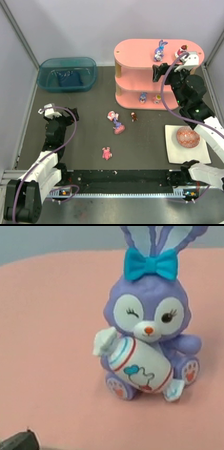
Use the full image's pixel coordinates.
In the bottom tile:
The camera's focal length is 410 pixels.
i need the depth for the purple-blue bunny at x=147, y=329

17.0cm

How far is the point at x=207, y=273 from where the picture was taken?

26.5cm

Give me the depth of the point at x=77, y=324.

25.4cm

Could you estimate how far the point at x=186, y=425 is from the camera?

17.3cm

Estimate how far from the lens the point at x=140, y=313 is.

16.9cm

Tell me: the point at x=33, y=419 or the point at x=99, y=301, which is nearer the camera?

the point at x=33, y=419

